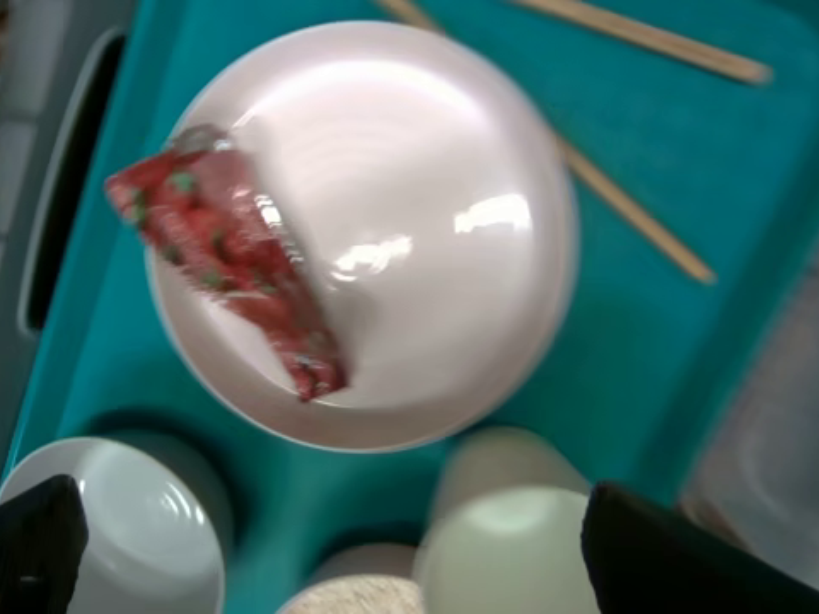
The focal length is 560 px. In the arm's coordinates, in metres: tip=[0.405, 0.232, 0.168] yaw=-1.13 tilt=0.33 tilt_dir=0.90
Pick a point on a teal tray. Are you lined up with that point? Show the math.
Teal tray: pixel (736, 156)
Where the gripper would land: (387, 331)
Offset right in the picture ≈ 0.143 m
Offset up in the picture ≈ 0.078 m
Picture right, in the arm's axes = (cos(yaw), sin(yaw)) = (cos(-1.13), sin(-1.13)) = (0.427, -0.904)
Picture up, in the arm's axes = (-sin(yaw), cos(yaw)) = (0.904, 0.427)
Move = offset right × picture right + offset up × picture up = 0.143 × (0.427, -0.904) + 0.078 × (0.904, 0.427) = (0.132, -0.096) m
Goal = tip + move = (0.405, 0.232) + (0.132, -0.096) = (0.537, 0.136) m
Distance to move = √(0.132² + (-0.096)²) = 0.163 m
Lined up (within 0.02 m)? 0.163 ≥ 0.02, so no
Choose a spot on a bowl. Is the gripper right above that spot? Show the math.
Bowl: pixel (394, 137)
Where the gripper would land: (387, 331)
Offset right in the picture ≈ 0.002 m
Offset up in the picture ≈ 0.087 m
Picture right, in the arm's axes = (cos(yaw), sin(yaw)) = (cos(-1.13), sin(-1.13)) = (0.427, -0.904)
Picture up, in the arm's axes = (-sin(yaw), cos(yaw)) = (0.904, 0.427)
Move = offset right × picture right + offset up × picture up = 0.002 × (0.427, -0.904) + 0.087 × (0.904, 0.427) = (0.080, 0.035) m
Goal = tip + move = (0.405, 0.232) + (0.080, 0.035) = (0.485, 0.267) m
Distance to move = √(0.080² + 0.035²) = 0.087 m
Lined up (within 0.02 m)? 0.087 ≥ 0.02, so no
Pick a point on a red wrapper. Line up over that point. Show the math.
Red wrapper: pixel (186, 195)
Where the gripper would land: (387, 331)
Offset right in the picture ≈ -0.084 m
Offset up in the picture ≈ 0.062 m
Picture right, in the arm's axes = (cos(yaw), sin(yaw)) = (cos(-1.13), sin(-1.13)) = (0.427, -0.904)
Picture up, in the arm's axes = (-sin(yaw), cos(yaw)) = (0.904, 0.427)
Move = offset right × picture right + offset up × picture up = -0.084 × (0.427, -0.904) + 0.062 × (0.904, 0.427) = (0.020, 0.102) m
Goal = tip + move = (0.405, 0.232) + (0.020, 0.102) = (0.425, 0.334) m
Distance to move = √(0.020² + 0.102²) = 0.104 m
Lined up before moving (within 0.02 m)? 0.104 ≥ 0.02, so no
